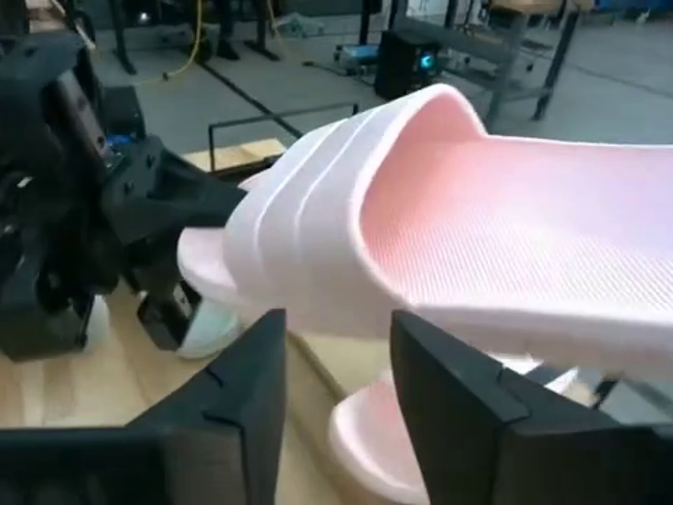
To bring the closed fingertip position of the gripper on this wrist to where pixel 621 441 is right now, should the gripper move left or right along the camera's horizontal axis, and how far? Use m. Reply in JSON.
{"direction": "right", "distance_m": 0.021}

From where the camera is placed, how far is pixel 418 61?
336.2 centimetres

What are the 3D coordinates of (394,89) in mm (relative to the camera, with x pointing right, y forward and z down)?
(443, 3555, -1262)

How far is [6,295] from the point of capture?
19.1 centimetres

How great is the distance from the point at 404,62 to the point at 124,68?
238.0cm

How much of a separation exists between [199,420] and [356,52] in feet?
14.465

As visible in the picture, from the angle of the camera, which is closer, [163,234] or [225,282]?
[225,282]

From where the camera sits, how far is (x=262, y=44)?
14.776ft

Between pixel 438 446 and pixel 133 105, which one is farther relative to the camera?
pixel 133 105

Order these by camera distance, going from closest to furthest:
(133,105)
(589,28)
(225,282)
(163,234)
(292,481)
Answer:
(225,282)
(163,234)
(292,481)
(133,105)
(589,28)

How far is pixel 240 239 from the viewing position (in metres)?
0.191

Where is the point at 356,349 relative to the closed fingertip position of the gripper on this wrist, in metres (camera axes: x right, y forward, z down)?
(0.015, 0.331, 0.075)

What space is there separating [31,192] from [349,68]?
428.6 centimetres

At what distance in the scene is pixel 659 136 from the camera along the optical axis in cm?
328.6

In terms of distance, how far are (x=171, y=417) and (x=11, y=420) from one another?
43.9 cm

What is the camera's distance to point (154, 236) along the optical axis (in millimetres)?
230

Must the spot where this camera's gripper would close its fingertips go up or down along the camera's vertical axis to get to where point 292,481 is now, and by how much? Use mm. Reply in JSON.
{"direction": "down", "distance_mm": 171}

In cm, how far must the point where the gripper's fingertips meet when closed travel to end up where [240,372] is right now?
4.1

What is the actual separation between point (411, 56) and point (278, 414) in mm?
3627

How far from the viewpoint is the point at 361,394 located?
35.6 cm

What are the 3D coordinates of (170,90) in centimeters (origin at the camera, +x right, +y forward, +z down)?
(-131.3, 350.9, -127.8)

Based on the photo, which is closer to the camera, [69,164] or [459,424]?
[459,424]

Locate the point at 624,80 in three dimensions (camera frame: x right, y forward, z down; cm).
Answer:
(259.5, 426.4, -155.2)

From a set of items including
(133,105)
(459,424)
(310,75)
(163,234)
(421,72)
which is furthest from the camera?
(310,75)

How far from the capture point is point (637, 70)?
4.530 m

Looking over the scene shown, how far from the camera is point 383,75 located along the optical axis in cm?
360.9

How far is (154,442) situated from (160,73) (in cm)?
429.2
